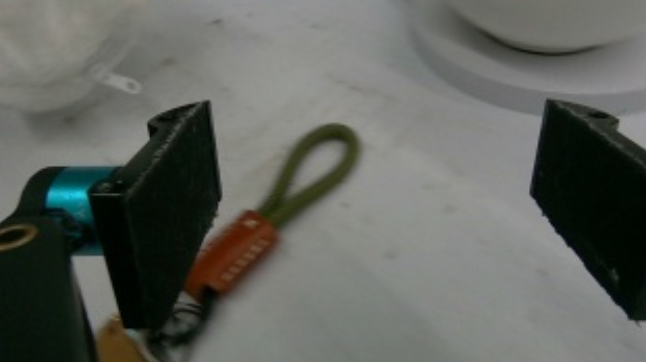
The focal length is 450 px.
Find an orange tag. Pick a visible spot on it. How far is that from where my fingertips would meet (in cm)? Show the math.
Where the fingertips would meet: at (375, 179), depth ≈ 11.2 cm
Orange tag: at (235, 252), depth ≈ 17.4 cm
Forward = object depth − fingertip depth = 17.4 − 11.2 = 6.2 cm
Right of the fingertips ≈ -4.9 cm
Down from the fingertips ≈ 3.2 cm
Straight-line distance = √(forward² + right² + down²) = √(6.2² + (-4.9)² + 3.2²) = 8.5 cm
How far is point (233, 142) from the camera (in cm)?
23.5
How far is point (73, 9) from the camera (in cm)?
21.2
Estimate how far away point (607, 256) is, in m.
0.084
